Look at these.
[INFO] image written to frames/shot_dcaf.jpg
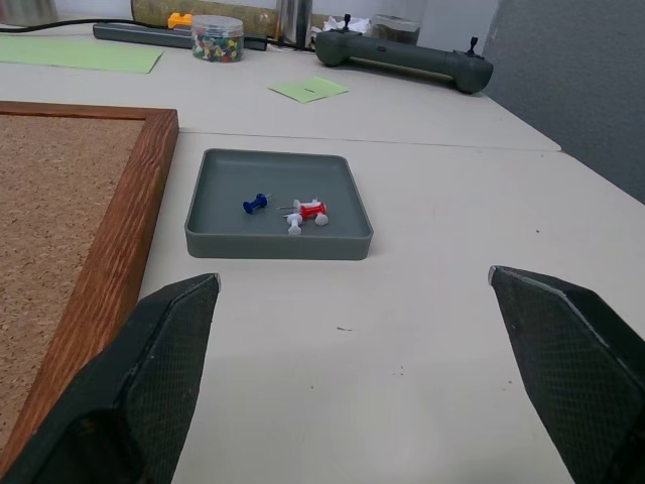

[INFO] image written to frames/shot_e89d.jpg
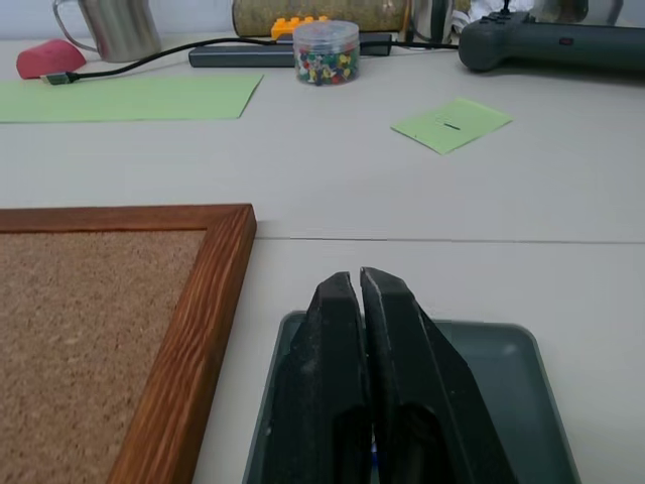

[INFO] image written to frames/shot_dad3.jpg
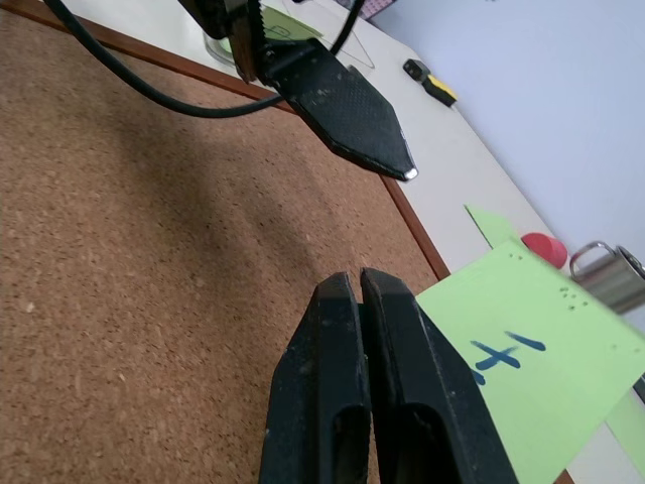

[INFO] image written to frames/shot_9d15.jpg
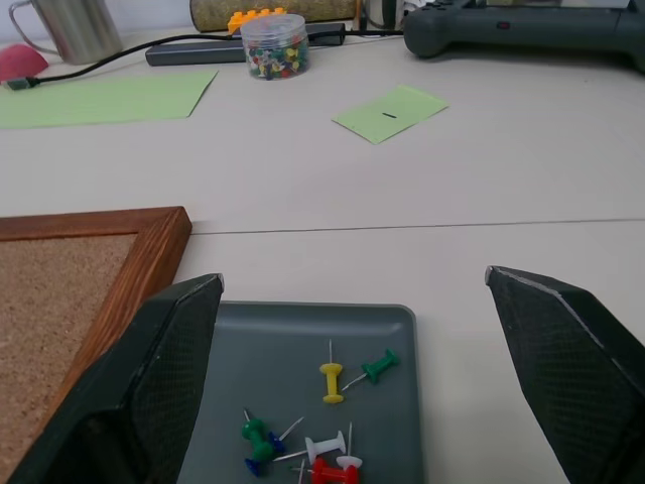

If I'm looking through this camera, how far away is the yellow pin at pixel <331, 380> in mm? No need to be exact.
About 150 millimeters
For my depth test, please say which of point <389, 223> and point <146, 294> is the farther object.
Point <389, 223>
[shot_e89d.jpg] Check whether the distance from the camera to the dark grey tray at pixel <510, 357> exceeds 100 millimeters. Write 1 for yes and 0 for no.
1
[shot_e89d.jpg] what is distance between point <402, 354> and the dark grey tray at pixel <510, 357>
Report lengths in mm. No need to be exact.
About 95 millimeters
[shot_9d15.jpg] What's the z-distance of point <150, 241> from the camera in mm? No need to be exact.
About 196 millimeters
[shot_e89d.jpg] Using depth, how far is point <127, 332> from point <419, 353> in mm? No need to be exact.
About 124 millimeters
